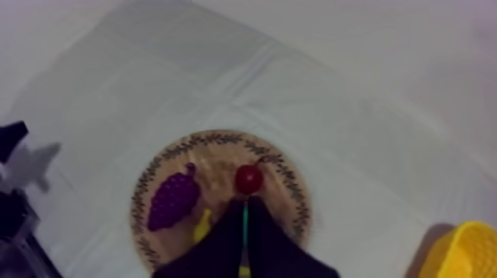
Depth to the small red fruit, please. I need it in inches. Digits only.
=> 17.7
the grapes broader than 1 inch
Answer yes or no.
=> yes
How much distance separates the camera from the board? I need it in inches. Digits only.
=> 20.0
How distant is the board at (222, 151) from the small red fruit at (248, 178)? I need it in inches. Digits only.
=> 3.4
